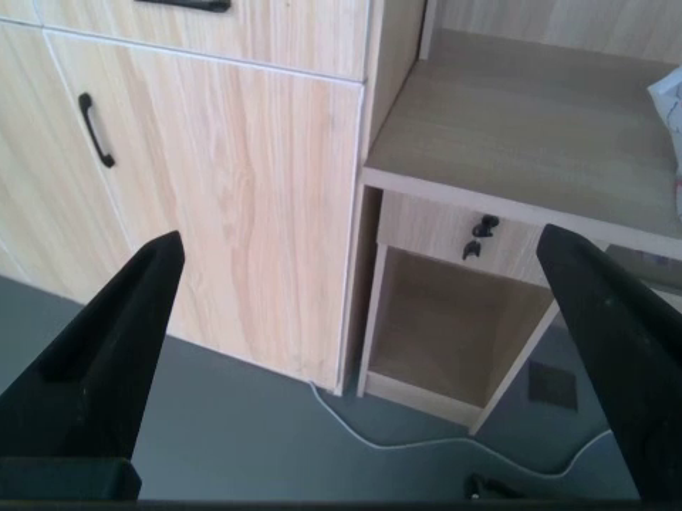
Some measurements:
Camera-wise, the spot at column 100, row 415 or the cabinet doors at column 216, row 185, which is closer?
spot at column 100, row 415

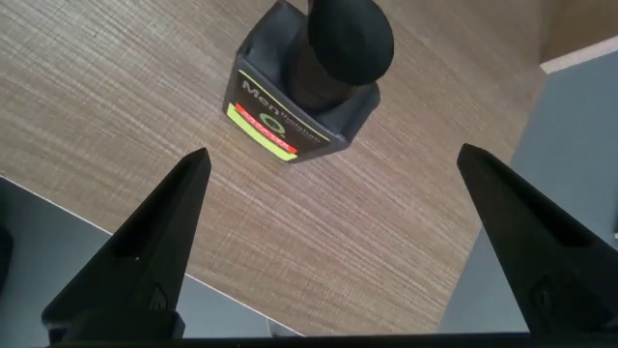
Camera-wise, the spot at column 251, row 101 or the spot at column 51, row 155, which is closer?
spot at column 251, row 101

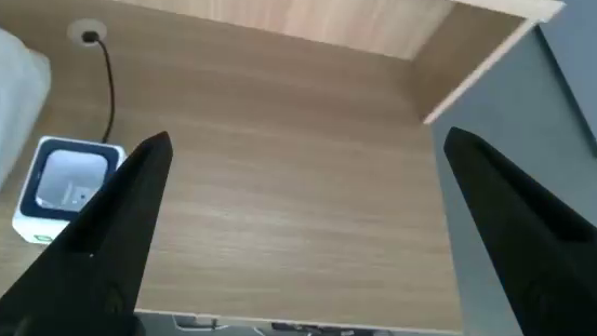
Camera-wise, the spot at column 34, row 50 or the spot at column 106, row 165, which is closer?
spot at column 106, row 165

